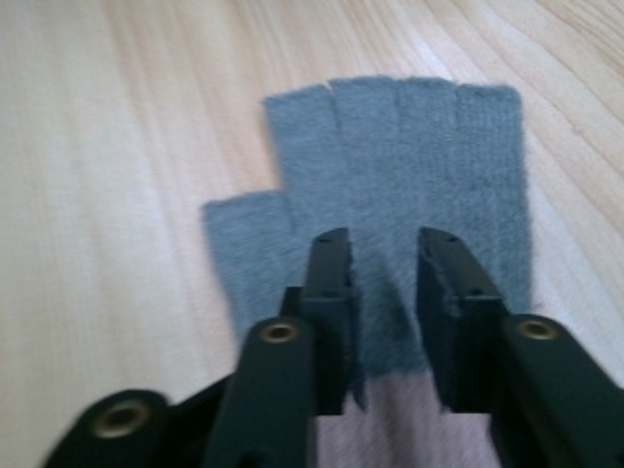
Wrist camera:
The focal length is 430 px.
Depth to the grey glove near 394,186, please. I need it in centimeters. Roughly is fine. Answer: Looks like 14 cm.
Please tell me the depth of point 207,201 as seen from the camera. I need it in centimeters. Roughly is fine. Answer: 16 cm.
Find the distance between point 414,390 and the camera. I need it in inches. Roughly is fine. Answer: Point 414,390 sits about 5 in away.
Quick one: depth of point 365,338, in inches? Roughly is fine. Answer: It's about 5 in away.
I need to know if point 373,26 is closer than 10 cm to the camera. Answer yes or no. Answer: No
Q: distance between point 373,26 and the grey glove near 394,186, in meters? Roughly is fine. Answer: That's roughly 0.07 m.
